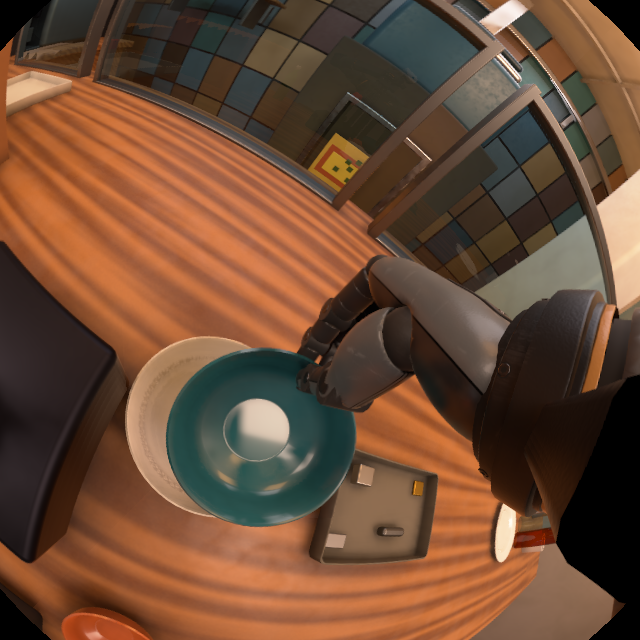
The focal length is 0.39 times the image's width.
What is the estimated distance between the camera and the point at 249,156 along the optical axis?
0.536 metres

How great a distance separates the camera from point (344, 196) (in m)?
0.595

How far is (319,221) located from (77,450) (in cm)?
58.1

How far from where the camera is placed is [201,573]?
0.471 ft

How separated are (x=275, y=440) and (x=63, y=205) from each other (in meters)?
0.455

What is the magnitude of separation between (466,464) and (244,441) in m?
0.552

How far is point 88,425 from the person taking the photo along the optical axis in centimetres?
11.9

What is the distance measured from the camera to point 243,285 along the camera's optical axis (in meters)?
0.353

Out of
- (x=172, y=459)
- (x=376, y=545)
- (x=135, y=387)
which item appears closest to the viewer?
(x=172, y=459)

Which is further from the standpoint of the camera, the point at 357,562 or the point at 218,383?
the point at 357,562

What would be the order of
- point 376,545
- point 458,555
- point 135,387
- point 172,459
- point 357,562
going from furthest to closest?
1. point 458,555
2. point 376,545
3. point 357,562
4. point 135,387
5. point 172,459

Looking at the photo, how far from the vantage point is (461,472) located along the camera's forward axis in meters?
0.437

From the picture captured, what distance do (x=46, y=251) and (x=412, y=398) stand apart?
2.146ft

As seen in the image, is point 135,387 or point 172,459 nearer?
point 172,459

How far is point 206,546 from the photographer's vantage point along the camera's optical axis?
0.545 feet

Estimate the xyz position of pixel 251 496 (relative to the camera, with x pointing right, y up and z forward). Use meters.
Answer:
(-0.055, -0.142, 0.162)

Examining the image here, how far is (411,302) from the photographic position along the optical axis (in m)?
0.084

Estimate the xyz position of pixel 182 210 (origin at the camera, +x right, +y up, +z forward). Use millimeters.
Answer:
(-228, 181, 347)

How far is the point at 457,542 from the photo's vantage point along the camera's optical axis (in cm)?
33.2

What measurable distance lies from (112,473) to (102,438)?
0.037 metres

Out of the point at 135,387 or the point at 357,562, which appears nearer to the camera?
the point at 135,387

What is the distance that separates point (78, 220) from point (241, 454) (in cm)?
38.9

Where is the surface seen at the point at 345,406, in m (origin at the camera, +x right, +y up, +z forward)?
(0.012, -0.040, 0.111)
